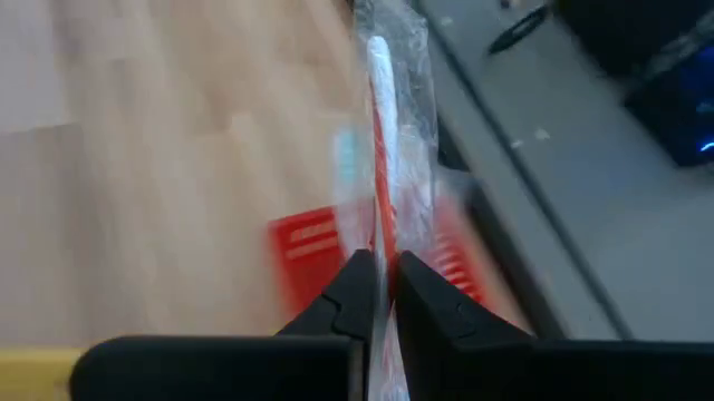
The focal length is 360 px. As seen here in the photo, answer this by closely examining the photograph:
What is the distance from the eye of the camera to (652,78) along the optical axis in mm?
1800

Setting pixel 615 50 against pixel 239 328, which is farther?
pixel 615 50

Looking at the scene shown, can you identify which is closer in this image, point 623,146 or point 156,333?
point 156,333

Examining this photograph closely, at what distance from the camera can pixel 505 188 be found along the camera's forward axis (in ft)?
4.759

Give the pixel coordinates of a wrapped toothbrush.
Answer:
(379, 133)

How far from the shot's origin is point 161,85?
27.6cm

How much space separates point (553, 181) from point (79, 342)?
168.5 cm

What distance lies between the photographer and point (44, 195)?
0.736 feet

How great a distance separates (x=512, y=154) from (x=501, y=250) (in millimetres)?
1397

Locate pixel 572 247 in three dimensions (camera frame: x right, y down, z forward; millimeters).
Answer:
(869, 182, 1426)

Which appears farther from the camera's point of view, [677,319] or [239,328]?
[677,319]

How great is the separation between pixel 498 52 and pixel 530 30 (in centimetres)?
30.6

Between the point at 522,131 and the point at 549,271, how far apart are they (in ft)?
2.061

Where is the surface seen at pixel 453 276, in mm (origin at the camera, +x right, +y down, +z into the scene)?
(60, 45, 218)

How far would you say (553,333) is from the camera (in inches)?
10.32

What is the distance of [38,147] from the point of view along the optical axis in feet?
0.767

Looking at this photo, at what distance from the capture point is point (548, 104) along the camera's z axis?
172.6cm

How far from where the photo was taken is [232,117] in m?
0.282
